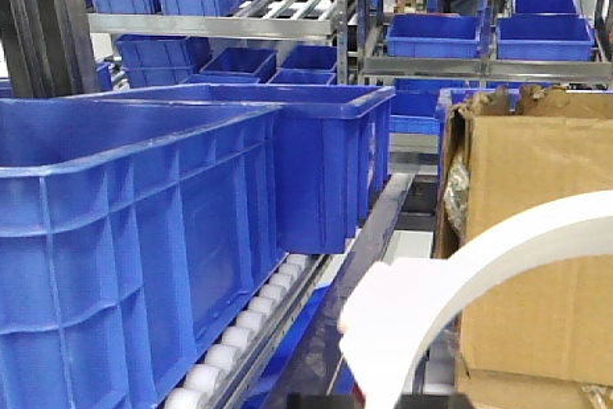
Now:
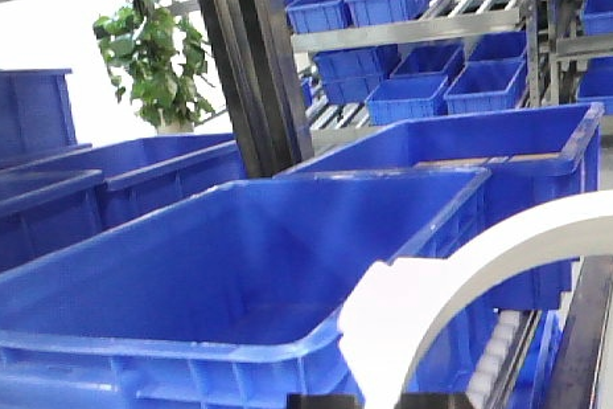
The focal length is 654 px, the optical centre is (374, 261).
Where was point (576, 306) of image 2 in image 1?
[357, 245]
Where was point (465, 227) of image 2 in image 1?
[251, 147]
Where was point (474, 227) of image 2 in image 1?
[262, 154]
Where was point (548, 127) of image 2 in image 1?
[345, 100]
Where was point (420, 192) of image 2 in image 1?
[209, 118]
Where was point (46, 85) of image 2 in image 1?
out of view
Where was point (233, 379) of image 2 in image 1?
out of view
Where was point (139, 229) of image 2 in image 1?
out of view
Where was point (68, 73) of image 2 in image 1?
out of view
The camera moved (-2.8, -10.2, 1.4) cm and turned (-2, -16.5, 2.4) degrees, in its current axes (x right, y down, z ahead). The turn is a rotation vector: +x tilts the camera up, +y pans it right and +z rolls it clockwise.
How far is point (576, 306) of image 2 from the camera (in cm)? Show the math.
In image 1: (357, 245)
Lens distortion: small
With the camera's turn undone = (357, 245) rotated by (2, 16.5, -2.4) degrees = (548, 218)
Shift in y = 218 - 306 = -88 px
Pixels from centre = 218 - 261 = -43 px
Depth = (focal length * move down - pixels from centre * move ahead) / shift = (654 * (-10.2) - (-43) * 1.4) / (-88) = (-6670.8 - (-60.2)) / (-88) = -6610.6 / (-88) = 75.1 cm
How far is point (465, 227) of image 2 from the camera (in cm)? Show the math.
In image 1: (251, 147)
Lens distortion: small
With the camera's turn undone = (251, 147) rotated by (2, 16.5, -2.4) degrees = (436, 126)
Shift in y = 126 - 227 = -101 px
Pixels from centre = 126 - 261 = -135 px
Depth = (focal length * move down - pixels from centre * move ahead) / shift = (654 * (-10.2) - (-135) * 1.4) / (-101) = (-6670.8 - (-189)) / (-101) = -6481.8 / (-101) = 64.2 cm
